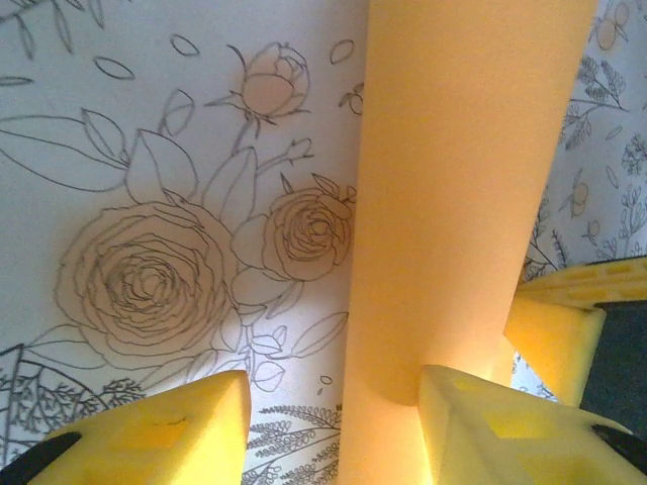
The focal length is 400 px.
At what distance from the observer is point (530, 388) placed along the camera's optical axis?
0.170 meters

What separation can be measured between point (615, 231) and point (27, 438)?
222 mm

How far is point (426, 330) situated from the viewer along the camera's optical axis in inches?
4.00

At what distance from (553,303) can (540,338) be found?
1.3 centimetres

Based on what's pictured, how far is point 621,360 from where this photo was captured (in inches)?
4.33

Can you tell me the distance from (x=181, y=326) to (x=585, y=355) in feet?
0.375

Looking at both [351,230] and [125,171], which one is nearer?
[125,171]

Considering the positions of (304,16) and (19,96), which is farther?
(304,16)

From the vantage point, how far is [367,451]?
0.118 m

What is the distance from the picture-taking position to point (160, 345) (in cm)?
9.7

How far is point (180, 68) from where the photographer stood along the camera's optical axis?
0.088 metres

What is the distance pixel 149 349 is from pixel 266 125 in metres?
0.062

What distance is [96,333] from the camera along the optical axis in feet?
0.297

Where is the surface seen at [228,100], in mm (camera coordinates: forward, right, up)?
(94, -23, 34)

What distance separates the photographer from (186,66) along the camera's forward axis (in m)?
0.088

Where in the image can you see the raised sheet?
(455,182)

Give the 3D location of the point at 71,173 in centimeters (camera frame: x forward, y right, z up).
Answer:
(8.2, -5.4, 1.5)
